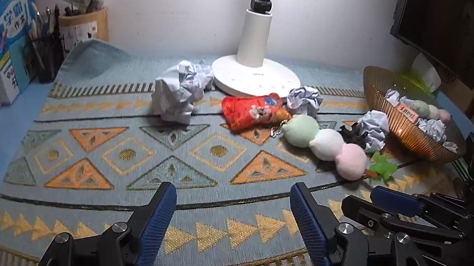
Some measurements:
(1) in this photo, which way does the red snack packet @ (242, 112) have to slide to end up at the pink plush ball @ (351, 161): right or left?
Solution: right
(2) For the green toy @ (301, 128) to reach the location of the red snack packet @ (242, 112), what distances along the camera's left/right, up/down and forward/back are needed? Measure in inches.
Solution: 2.7 in left, then 0.7 in up, then 0.6 in forward
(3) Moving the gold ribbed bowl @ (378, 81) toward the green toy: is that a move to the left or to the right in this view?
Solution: left
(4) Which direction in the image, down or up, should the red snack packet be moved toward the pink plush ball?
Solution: down
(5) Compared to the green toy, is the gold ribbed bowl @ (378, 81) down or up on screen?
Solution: up
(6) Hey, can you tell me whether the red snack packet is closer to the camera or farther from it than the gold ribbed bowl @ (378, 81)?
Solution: closer
